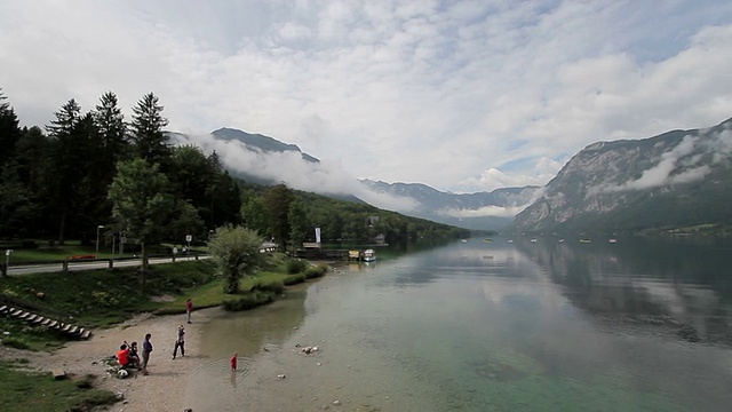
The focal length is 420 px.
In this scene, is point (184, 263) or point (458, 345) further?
point (184, 263)

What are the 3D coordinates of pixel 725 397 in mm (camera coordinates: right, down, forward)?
(22876, 12184, 26438)

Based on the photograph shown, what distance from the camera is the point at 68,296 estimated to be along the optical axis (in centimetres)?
3816

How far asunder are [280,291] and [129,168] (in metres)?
26.9

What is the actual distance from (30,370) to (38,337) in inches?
296

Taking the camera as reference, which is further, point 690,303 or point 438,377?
point 690,303

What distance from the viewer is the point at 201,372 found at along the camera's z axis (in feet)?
92.4

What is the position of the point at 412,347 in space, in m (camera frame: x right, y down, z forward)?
(4.04, 12.32, 36.25)

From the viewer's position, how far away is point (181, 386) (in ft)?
83.9

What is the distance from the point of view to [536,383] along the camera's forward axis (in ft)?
92.2

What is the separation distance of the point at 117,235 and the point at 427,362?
57145mm

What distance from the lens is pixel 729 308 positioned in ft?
181

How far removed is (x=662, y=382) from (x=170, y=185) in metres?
61.7

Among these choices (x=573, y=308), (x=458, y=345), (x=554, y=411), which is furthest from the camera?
(x=573, y=308)

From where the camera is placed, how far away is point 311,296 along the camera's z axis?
62062mm

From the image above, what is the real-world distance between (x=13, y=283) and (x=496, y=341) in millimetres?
42546

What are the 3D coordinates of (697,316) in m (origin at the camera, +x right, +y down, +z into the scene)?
(40.15, 13.38, 50.41)

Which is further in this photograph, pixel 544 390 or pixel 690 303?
pixel 690 303

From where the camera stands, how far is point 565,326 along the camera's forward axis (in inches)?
1797

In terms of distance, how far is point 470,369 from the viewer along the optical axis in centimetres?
3075

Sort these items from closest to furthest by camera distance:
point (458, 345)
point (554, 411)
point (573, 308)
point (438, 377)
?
1. point (554, 411)
2. point (438, 377)
3. point (458, 345)
4. point (573, 308)

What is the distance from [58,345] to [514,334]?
127ft

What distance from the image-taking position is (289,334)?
129 feet
